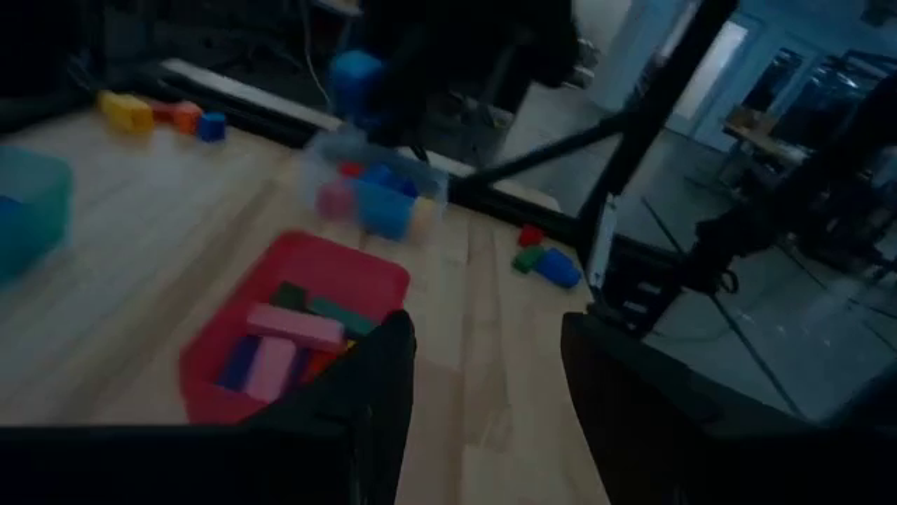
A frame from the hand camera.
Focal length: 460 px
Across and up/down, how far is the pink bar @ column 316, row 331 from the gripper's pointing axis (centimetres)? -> It's 12.3 centimeters to the left and 13.0 centimeters down.
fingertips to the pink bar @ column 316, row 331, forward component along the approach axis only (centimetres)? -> Still 23.2 centimeters.
